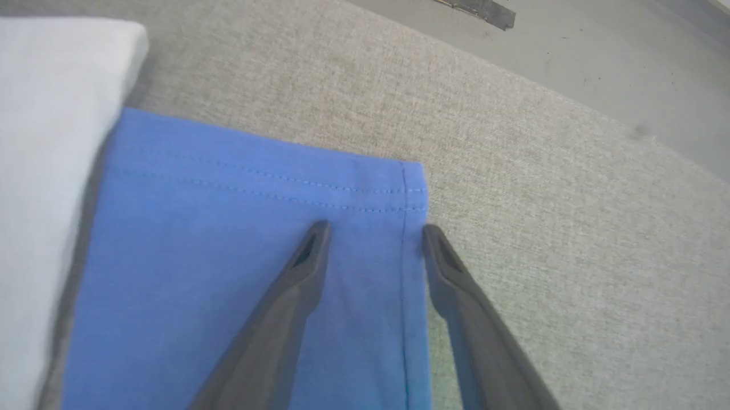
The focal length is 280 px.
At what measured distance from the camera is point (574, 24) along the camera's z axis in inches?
21.92

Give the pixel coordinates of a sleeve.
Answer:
(227, 274)

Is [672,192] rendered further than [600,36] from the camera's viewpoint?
No

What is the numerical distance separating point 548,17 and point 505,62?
0.155 metres

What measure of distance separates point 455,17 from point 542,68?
7.67 inches

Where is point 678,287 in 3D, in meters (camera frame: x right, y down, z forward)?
(0.144, 0.038, 0.123)

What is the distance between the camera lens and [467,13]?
51.4 cm

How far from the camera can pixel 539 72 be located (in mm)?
530

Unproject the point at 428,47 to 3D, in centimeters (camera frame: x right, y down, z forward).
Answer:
(2.8, -7.2, 12.7)

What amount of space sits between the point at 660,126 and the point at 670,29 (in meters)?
0.259

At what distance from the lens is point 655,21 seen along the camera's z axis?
0.600 m

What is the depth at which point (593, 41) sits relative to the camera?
0.561 meters

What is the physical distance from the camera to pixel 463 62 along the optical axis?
0.129 m

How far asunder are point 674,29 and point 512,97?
0.891 metres

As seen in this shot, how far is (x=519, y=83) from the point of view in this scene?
0.133m

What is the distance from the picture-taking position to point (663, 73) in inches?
23.18

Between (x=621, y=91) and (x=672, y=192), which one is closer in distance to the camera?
(x=672, y=192)
